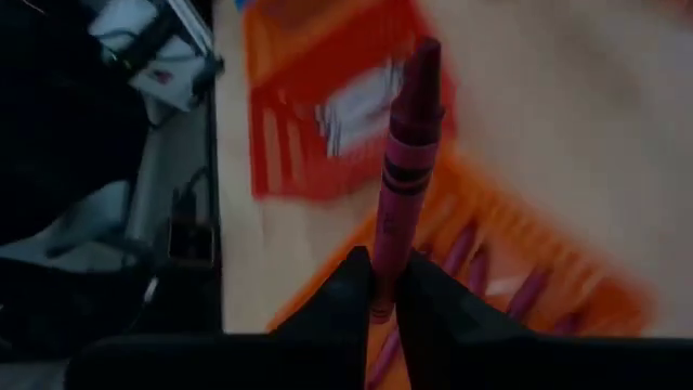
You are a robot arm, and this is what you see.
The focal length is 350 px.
How far up or down in the gripper frame must the TCP shift to be aligned with the purple crayon, in mm? Roughly is fine. Answer in a sentence.

In the end effector frame, the vertical misalignment between the approach axis and the purple crayon is 39 millimeters up.

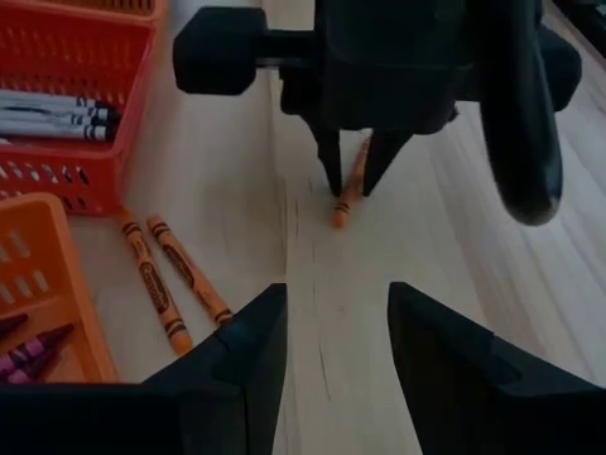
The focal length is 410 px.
How far up or down in the gripper frame must the TCP shift to be aligned with the red basket at (78, 51), in mm? Roughly is fine. Answer in a sentence.

In the end effector frame, the vertical misalignment between the approach axis and the red basket at (78, 51) is 70 millimeters up.

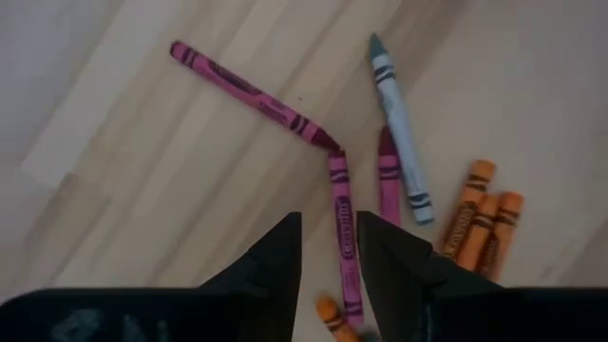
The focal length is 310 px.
How far up or down in the gripper frame must the TCP shift to be aligned with the pink crayon at (343, 237), in mm? Roughly is fine. Answer in a sentence.

In the end effector frame, the vertical misalignment between the approach axis and the pink crayon at (343, 237) is 20 millimeters down.

